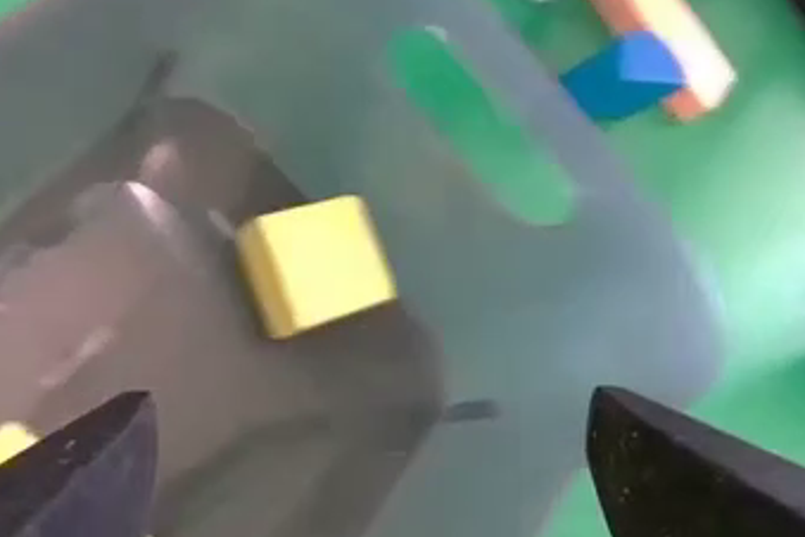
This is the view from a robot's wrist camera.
Query: Which side of the fingers is the yellow cube on, and how far over? [centimeters]
Result: Left: 0.6 cm
